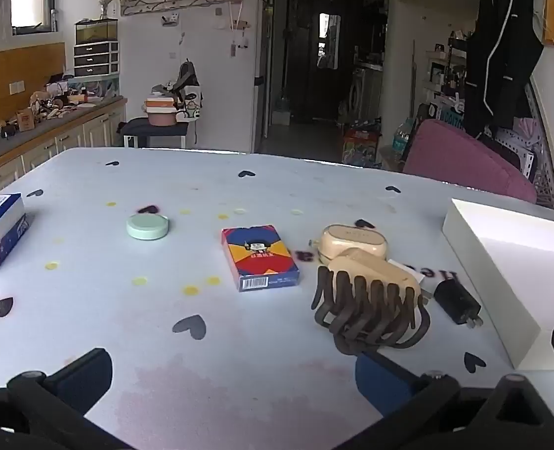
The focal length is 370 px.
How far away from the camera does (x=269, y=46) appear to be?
3.11m

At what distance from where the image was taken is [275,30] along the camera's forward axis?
3822 mm

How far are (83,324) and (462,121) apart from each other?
154.1 cm

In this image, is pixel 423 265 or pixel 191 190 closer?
pixel 423 265

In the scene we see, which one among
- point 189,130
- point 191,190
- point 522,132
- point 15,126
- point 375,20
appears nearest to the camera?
point 191,190

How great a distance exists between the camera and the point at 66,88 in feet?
7.73

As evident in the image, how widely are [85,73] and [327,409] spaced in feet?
9.71

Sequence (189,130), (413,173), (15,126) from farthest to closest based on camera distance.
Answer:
(189,130)
(15,126)
(413,173)

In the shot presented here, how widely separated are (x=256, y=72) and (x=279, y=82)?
163.2cm

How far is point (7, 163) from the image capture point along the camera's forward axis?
1.40 m

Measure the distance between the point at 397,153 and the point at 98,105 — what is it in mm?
2130

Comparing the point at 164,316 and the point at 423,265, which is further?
the point at 423,265

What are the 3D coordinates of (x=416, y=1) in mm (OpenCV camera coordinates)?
(986, -1533, 2052)

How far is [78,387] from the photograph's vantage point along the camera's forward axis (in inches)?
3.82

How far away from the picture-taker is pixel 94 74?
2.43 meters

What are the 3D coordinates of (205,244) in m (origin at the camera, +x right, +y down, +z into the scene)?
(-0.076, 0.021, 0.393)

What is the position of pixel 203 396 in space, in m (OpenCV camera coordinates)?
(-0.047, 0.114, 0.222)

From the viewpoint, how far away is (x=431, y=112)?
1.89m

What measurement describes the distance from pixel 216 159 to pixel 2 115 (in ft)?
7.12

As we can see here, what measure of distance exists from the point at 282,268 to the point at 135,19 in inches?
112.54

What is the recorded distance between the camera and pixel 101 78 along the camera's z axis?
2428 mm

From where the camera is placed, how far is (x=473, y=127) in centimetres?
117.8

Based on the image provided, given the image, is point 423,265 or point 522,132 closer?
point 423,265
